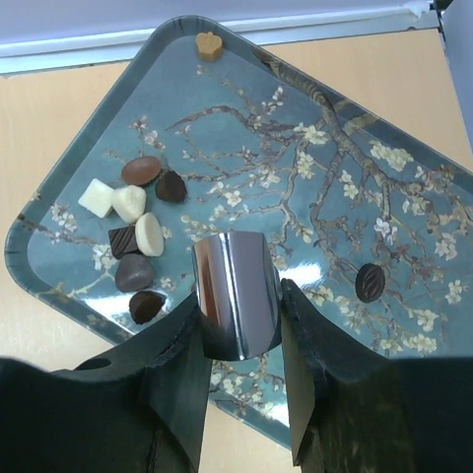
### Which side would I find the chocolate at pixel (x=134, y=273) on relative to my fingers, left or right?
left

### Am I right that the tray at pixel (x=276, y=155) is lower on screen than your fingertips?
no

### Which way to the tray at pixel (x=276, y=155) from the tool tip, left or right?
right

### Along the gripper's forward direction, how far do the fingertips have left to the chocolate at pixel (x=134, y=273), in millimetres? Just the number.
108

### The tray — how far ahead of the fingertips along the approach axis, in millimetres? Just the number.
225

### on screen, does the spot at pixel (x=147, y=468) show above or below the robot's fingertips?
below

